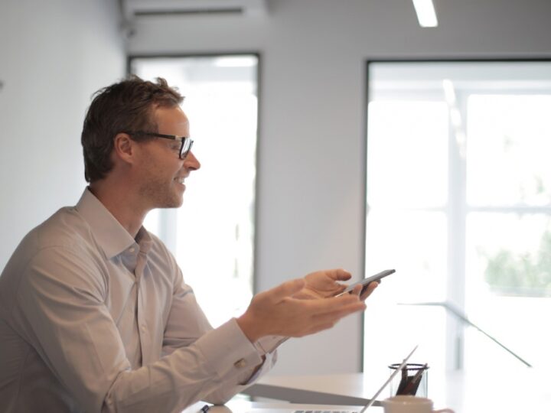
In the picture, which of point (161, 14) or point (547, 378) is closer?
point (547, 378)

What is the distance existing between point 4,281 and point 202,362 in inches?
20.5

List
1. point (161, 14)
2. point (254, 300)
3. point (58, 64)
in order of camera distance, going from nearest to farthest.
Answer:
point (254, 300) < point (58, 64) < point (161, 14)

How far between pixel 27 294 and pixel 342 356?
12.2 feet

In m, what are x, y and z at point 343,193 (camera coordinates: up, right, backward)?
(0.09, 0.47, -5.16)

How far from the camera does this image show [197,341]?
5.10ft

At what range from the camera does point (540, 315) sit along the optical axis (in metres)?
6.76

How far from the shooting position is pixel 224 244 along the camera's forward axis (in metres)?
5.60

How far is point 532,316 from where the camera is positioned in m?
6.77

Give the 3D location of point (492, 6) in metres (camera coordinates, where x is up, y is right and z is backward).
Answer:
(1.35, 1.47, -5.10)

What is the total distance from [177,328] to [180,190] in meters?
0.41

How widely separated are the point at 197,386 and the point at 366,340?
4513mm

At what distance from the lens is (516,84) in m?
6.29

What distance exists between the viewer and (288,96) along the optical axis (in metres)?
5.22

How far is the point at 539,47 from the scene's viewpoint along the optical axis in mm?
5078

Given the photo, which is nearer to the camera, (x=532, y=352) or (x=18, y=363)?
(x=18, y=363)

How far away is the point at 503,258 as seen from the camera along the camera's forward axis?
6.99 m

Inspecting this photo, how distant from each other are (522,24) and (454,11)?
46cm

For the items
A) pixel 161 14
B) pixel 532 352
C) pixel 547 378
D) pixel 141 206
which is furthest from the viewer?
pixel 532 352

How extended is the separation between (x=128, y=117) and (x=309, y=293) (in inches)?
27.4

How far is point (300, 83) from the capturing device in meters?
5.22

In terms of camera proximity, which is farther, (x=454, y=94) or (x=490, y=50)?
(x=454, y=94)

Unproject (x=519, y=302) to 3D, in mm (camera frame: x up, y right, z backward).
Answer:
(-873, 2215, -6852)
